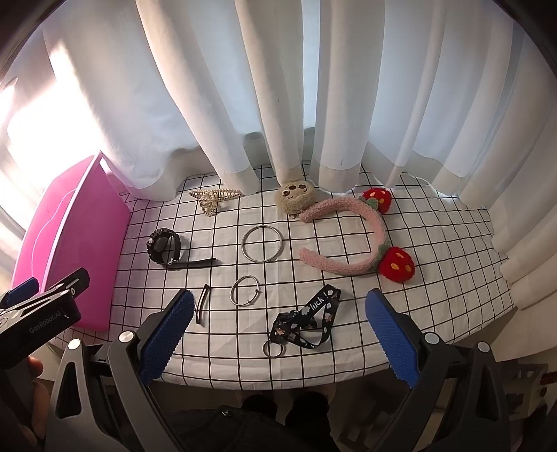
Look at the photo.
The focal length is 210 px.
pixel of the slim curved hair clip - [202, 304]
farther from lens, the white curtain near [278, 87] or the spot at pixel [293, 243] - The spot at pixel [293, 243].
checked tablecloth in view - Yes.
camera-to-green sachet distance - Not in the image.
